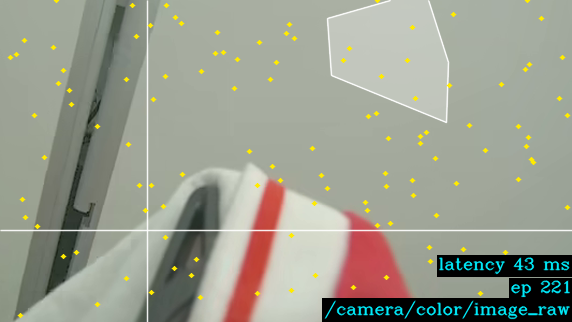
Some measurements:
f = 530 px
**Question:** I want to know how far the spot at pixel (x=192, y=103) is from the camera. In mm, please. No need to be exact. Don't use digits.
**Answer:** Six hundred twenty millimetres.

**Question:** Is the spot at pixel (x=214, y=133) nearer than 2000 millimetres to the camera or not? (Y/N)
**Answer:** Y.

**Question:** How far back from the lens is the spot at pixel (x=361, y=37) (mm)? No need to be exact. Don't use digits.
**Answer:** Six hundred seventy-one millimetres.

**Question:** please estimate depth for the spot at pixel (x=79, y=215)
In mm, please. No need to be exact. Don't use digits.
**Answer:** Six hundred nineteen millimetres.

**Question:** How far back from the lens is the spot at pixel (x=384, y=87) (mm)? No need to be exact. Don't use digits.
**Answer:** Seven hundred ten millimetres.

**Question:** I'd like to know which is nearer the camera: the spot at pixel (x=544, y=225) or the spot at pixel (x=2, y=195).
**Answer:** The spot at pixel (x=2, y=195).

